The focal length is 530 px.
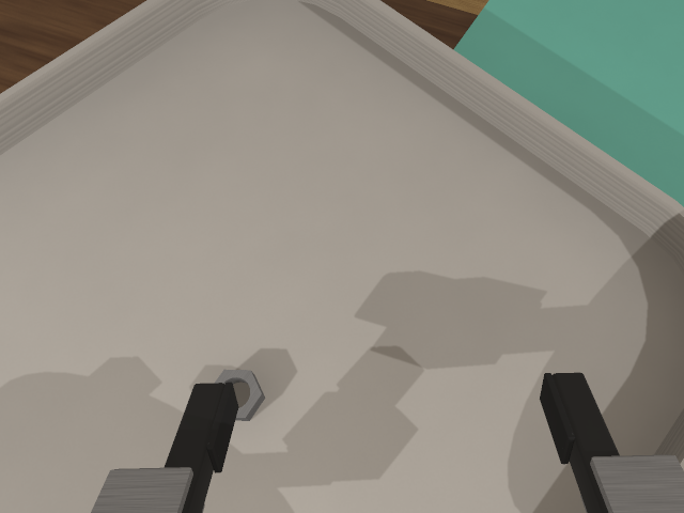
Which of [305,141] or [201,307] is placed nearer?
[201,307]

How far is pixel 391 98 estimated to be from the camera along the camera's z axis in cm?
24.6

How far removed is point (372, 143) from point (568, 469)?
150mm

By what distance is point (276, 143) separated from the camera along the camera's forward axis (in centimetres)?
23.7

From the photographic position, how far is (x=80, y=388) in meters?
0.20

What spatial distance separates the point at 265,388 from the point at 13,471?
0.09 meters

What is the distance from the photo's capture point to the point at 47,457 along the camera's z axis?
187 millimetres

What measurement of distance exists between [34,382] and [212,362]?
0.204ft

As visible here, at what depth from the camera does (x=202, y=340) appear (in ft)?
0.66

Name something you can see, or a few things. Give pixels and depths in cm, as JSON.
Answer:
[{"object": "tray", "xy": [300, 270], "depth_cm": 21.2}, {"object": "nut", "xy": [254, 391], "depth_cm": 18.5}]

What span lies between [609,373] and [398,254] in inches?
3.57

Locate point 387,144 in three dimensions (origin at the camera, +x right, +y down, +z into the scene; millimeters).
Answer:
(20, -49, 235)

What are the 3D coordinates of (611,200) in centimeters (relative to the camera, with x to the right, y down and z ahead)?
(11.2, -2.3, 21.6)

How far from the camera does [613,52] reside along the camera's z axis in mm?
258

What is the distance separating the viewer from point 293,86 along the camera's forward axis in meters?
0.25

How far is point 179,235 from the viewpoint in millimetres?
220
